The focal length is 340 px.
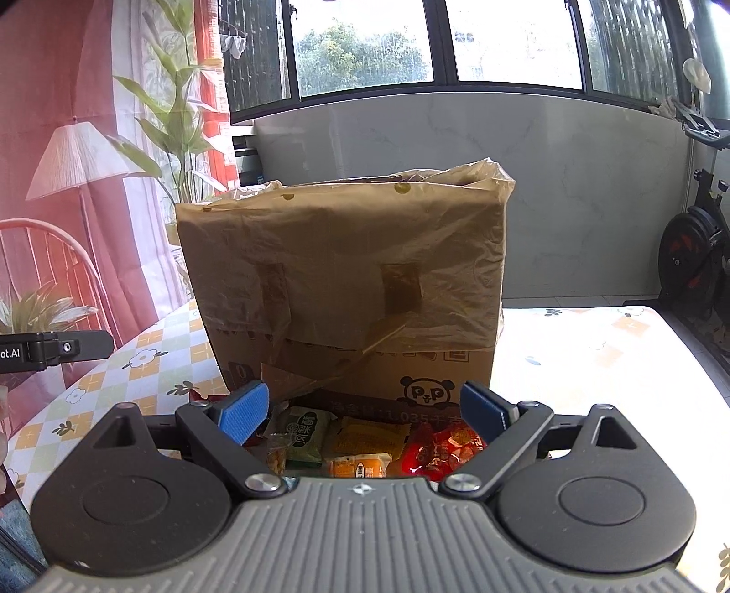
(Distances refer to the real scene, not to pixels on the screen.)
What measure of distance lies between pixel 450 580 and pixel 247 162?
1.55 meters

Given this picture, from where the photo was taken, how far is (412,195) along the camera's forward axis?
0.700 ft

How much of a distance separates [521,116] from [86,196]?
153.0 centimetres

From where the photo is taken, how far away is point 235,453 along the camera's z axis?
0.07m

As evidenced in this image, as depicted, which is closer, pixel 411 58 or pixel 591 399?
pixel 591 399

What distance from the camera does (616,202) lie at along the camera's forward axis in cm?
124.8

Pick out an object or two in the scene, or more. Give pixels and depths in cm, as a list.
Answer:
- green packet [304, 434]: 29.9 cm
- yellow packet [372, 434]: 29.9 cm
- thin brown plastic bag [411, 237]: 22.6 cm
- red packet [438, 449]: 26.6 cm
- box [347, 292]: 26.2 cm
- orange packet [361, 468]: 24.3 cm

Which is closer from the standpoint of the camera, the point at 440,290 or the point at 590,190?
the point at 440,290

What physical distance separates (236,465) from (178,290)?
756mm

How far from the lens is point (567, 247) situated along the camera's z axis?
1.40 metres

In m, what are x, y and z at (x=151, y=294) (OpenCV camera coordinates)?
(-0.448, -0.014, 0.628)

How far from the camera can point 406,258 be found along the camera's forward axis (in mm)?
235

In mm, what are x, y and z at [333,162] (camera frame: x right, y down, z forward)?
(-132, -622, 1446)

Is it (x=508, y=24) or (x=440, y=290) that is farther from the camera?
(x=508, y=24)

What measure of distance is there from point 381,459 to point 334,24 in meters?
1.79

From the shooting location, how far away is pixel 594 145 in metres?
1.17

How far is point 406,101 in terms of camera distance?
1276mm

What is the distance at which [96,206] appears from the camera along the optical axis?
46.8cm
